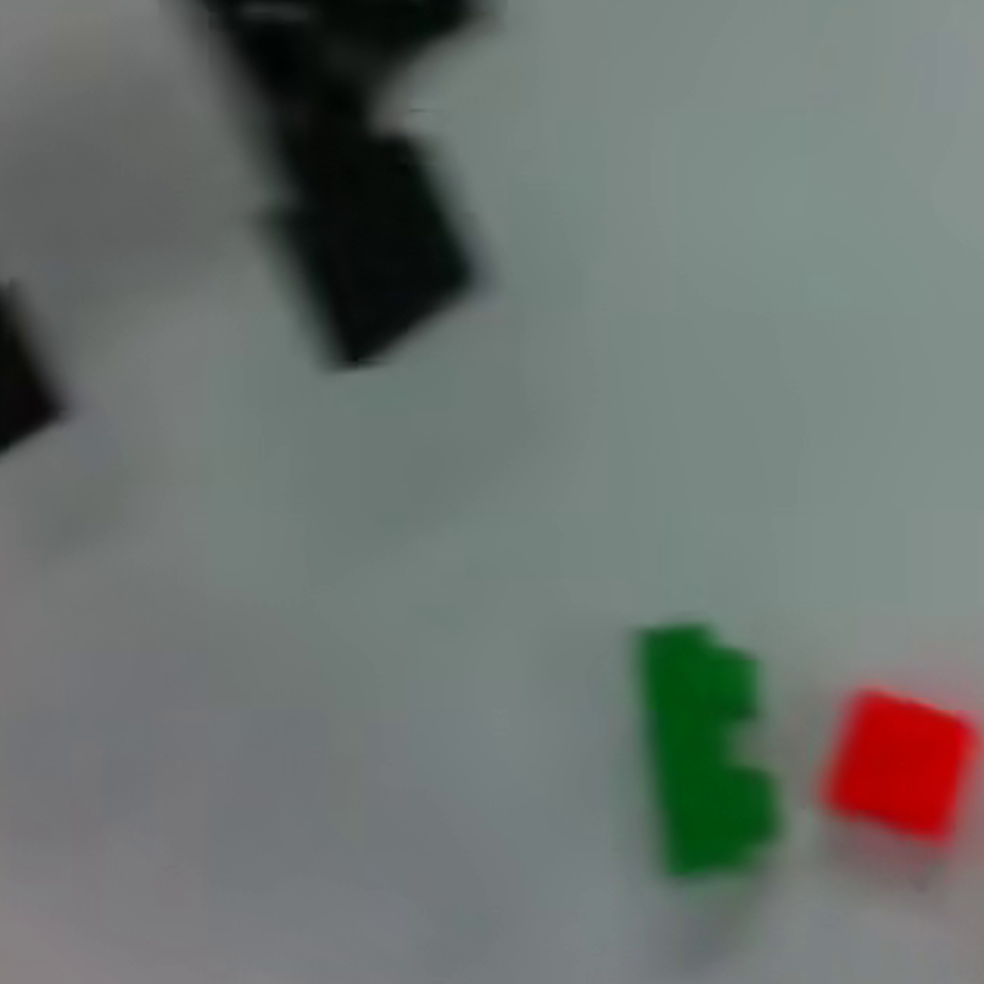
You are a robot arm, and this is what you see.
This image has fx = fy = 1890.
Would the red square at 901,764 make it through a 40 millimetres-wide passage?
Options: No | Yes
Yes
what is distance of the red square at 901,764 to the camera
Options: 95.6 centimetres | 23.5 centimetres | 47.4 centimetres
23.5 centimetres
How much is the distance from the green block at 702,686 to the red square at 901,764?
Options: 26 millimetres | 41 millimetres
26 millimetres
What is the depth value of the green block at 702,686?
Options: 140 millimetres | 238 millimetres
238 millimetres
